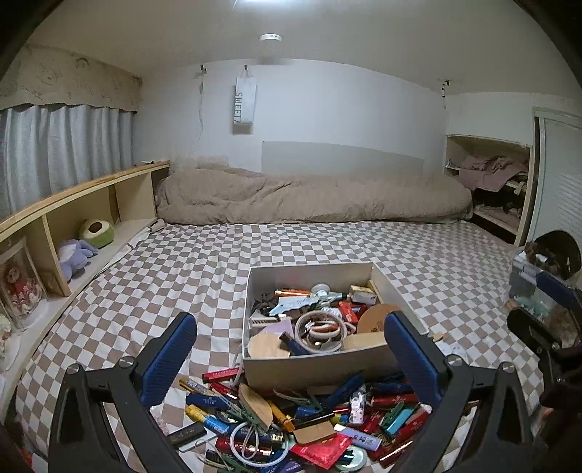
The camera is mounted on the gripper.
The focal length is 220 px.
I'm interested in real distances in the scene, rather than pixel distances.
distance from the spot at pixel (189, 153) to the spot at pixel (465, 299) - 156.1 centimetres
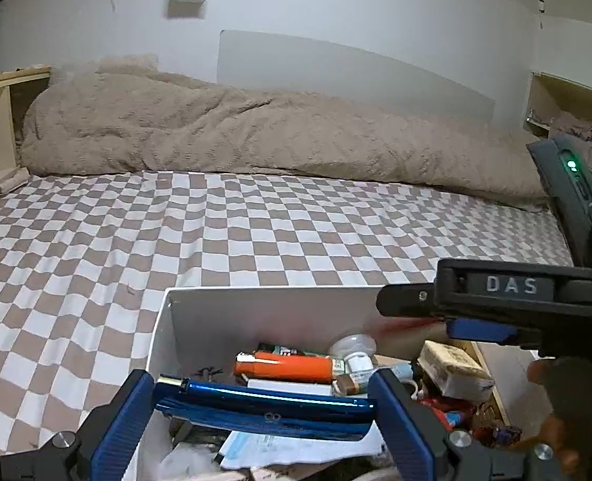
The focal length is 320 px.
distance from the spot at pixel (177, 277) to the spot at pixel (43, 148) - 60.9 centimetres
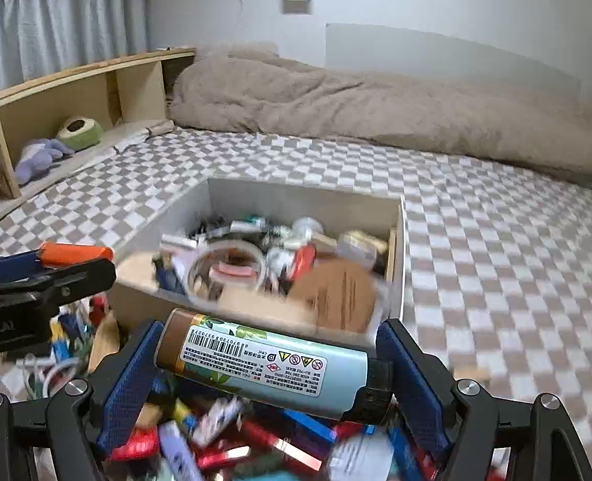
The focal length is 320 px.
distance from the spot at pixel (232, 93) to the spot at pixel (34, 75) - 77.5 centimetres
